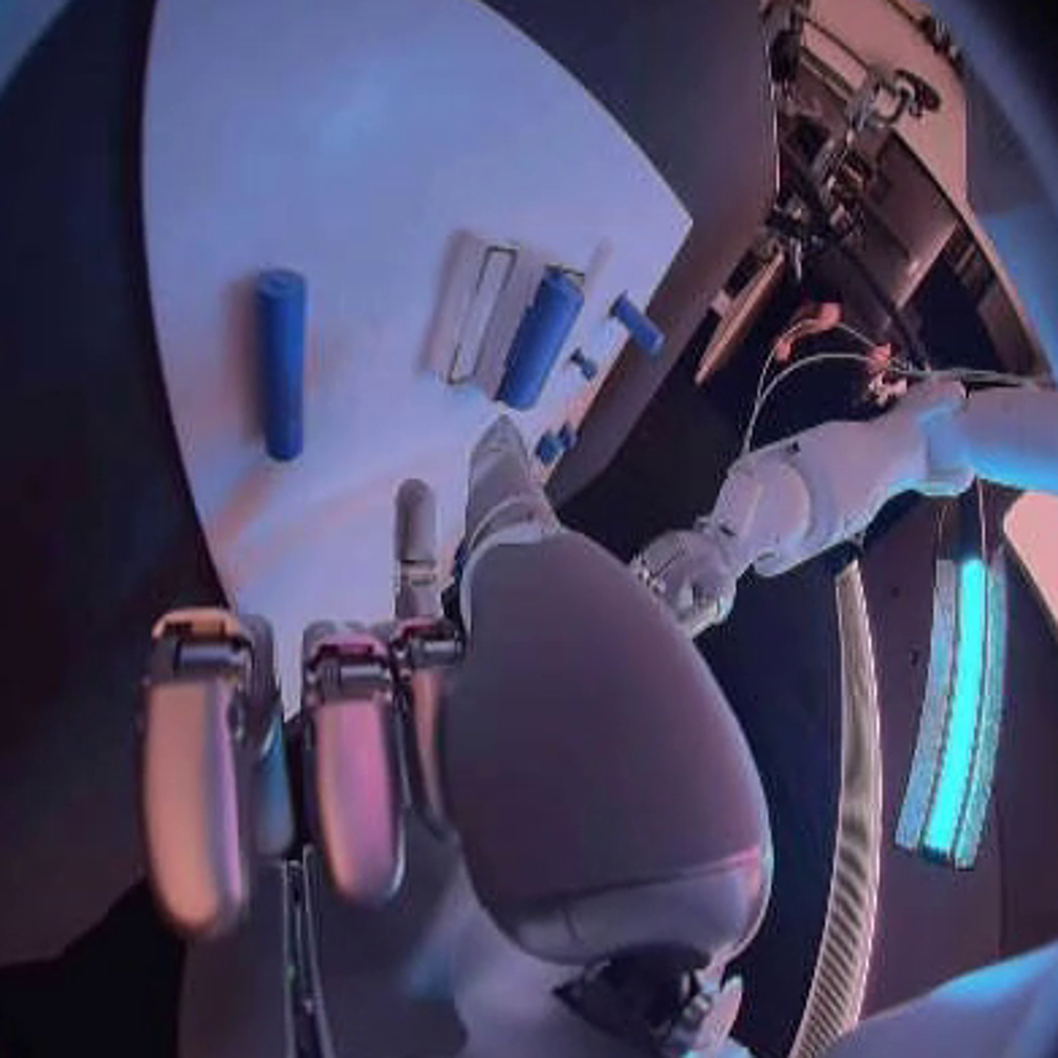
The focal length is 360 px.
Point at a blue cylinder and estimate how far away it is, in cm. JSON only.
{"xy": [282, 296], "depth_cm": 7.6}
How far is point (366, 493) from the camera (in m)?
0.192
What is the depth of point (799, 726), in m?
1.283
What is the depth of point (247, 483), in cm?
12.3
